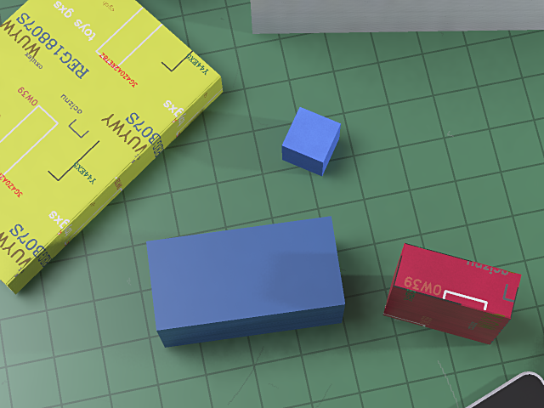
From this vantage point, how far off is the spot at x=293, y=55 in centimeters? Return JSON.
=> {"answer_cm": 91.2}
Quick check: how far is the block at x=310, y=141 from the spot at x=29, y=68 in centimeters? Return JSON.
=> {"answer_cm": 19.6}
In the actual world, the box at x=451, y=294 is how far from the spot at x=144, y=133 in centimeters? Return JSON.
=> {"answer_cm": 23.4}
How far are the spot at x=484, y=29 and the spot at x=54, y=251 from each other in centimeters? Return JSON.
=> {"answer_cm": 33.4}
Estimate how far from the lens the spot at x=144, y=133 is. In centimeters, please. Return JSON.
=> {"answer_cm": 86.6}
